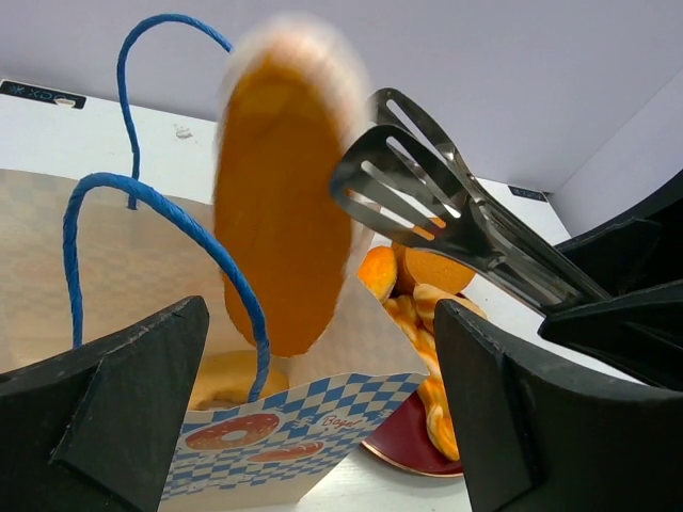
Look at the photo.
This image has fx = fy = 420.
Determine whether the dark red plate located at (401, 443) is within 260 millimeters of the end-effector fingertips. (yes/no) No
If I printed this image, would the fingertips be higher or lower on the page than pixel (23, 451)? Higher
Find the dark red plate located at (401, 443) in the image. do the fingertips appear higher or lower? Higher
